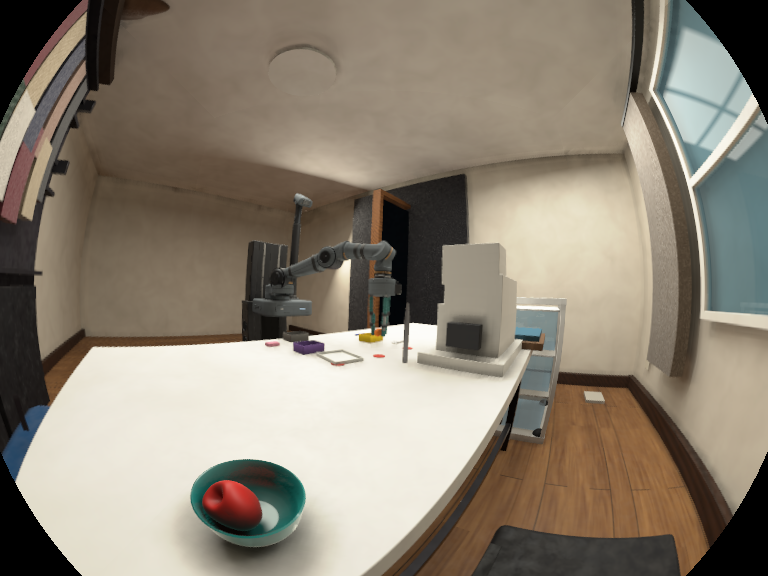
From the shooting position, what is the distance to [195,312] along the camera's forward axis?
3.717m

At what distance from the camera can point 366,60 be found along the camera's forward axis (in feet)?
4.461

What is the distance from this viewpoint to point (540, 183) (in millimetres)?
2450

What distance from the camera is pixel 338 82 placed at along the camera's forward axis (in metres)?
1.607

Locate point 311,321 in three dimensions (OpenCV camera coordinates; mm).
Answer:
(-1489, 688, 4992)

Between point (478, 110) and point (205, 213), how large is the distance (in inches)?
184.91

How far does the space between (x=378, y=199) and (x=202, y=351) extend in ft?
8.835

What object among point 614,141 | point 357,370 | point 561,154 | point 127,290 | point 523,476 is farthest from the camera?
point 127,290

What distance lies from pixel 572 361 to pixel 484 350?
245.7 centimetres

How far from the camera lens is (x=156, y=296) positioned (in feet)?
10.177

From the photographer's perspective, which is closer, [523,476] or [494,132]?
[523,476]

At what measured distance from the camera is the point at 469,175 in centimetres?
303.6

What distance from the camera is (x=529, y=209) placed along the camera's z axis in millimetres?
2555

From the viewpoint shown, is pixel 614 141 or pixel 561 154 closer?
pixel 614 141

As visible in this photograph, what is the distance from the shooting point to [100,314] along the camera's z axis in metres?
2.197

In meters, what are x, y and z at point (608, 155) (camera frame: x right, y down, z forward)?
(2.686, -1.585, 1.846)

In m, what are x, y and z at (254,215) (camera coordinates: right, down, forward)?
(-2.708, -1.516, 4.635)

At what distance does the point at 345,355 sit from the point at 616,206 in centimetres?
316.1

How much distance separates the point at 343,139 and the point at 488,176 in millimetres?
1883

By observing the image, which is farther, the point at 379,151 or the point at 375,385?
the point at 379,151

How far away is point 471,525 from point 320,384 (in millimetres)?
923

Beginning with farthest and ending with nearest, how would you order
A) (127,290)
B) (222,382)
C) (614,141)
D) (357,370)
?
(127,290), (614,141), (357,370), (222,382)

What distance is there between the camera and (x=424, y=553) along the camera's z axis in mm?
412
